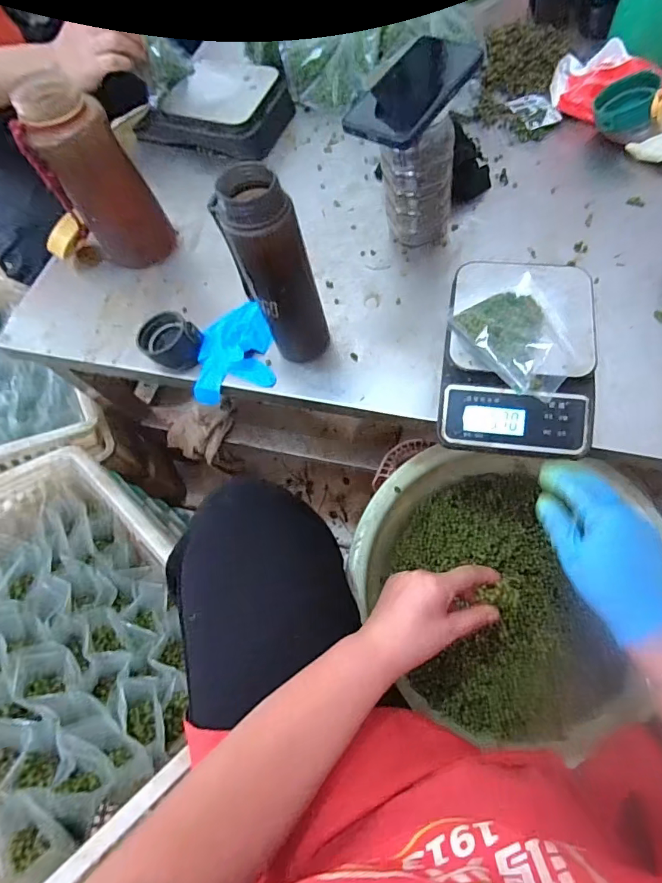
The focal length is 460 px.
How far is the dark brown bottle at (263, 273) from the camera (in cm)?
44.9
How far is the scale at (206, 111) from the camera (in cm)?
70.7
